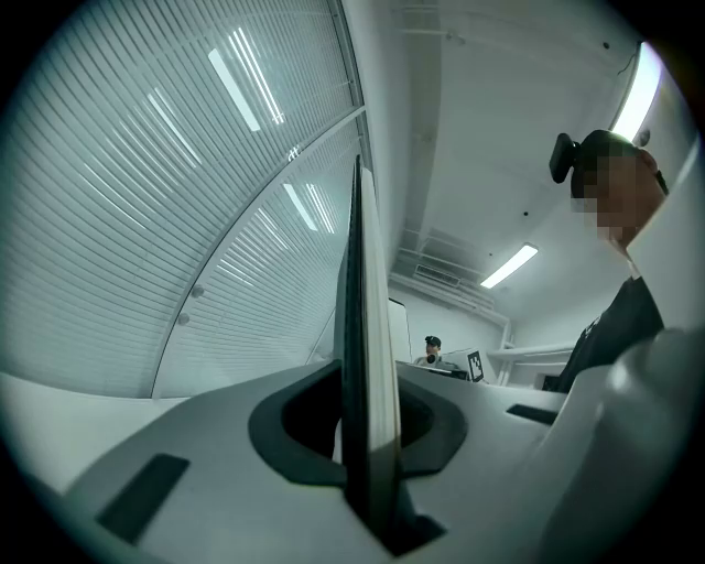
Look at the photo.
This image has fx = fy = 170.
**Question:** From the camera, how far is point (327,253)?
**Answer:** It's roughly 1238 millimeters from the lens.

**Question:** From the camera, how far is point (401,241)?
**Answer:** It's roughly 3706 millimeters from the lens.

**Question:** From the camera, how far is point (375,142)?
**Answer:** It's roughly 1100 millimeters from the lens.

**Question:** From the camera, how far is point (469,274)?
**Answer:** It's roughly 3529 millimeters from the lens.

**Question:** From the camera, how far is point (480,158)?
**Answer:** It's roughly 1500 millimeters from the lens.

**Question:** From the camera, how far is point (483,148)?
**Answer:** It's roughly 1378 millimeters from the lens.

